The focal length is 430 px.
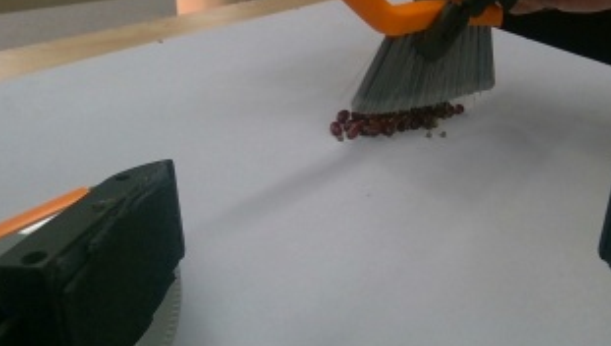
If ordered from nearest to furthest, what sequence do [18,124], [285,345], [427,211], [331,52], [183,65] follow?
[285,345], [427,211], [18,124], [183,65], [331,52]

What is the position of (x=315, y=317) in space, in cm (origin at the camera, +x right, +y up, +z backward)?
(0.5, -6.9, -20.5)

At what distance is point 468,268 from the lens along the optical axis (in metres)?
0.234

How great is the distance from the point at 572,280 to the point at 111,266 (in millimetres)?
250

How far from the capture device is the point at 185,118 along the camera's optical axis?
333 millimetres

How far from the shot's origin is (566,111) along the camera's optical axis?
15.43 inches

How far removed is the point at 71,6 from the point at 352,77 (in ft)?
4.669

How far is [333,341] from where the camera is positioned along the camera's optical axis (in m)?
0.196

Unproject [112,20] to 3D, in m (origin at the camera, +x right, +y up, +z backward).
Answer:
(-0.694, 0.554, -1.607)

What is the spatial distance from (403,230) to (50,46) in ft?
1.341

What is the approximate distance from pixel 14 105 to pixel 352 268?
276 mm

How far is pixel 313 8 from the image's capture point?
0.574m

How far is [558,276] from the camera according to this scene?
0.233 m

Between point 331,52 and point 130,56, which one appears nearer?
point 130,56

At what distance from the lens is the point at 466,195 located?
284mm

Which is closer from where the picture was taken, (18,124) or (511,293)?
(511,293)

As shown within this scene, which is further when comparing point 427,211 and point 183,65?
point 183,65

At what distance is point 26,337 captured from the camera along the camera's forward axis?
0.197 ft

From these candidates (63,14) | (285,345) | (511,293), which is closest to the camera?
(285,345)

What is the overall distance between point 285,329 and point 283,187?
10.1 cm

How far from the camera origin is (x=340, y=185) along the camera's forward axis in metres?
0.283

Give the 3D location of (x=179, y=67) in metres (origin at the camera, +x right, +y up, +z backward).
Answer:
(-0.113, 0.096, -0.399)

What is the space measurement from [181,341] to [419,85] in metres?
0.234
